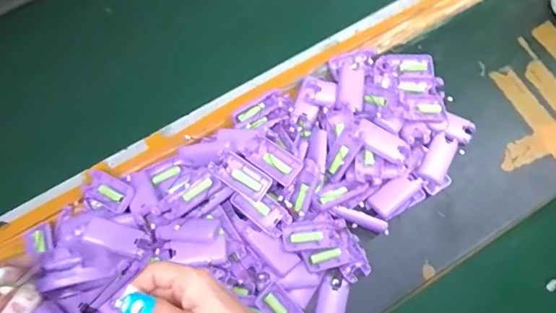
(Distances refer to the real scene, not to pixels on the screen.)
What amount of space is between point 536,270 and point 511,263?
0.07 meters

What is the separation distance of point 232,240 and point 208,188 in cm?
8.5

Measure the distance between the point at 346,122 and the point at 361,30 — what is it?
0.21m

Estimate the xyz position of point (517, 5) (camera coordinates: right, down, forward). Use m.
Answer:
(0.444, -0.281, 0.858)

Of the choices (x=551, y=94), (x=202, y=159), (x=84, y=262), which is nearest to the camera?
(x=84, y=262)

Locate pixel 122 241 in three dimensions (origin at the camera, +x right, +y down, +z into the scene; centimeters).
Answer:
(-22.5, 12.4, 66.9)

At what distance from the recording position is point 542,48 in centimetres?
82.6

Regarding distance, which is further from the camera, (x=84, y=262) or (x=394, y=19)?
(x=394, y=19)

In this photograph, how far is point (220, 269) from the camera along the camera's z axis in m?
0.66

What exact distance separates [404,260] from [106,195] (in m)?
0.47

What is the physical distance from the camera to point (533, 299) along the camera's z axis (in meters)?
1.37

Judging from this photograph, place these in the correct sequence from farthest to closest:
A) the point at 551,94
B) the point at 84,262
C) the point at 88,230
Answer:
the point at 551,94 > the point at 88,230 > the point at 84,262

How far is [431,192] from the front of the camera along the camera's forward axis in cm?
73.8

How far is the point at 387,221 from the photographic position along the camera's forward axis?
72.3 cm

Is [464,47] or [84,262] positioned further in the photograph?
[464,47]

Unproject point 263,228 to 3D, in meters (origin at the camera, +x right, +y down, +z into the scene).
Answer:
(-0.021, 0.106, 0.684)

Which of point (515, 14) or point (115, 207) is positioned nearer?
point (115, 207)

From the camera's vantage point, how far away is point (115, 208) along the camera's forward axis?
26.93 inches

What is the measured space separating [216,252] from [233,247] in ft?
0.10

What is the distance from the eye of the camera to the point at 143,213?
683 mm

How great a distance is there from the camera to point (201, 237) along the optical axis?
66.0 centimetres

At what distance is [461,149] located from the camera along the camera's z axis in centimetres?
77.5

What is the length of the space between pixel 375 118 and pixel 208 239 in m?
0.33
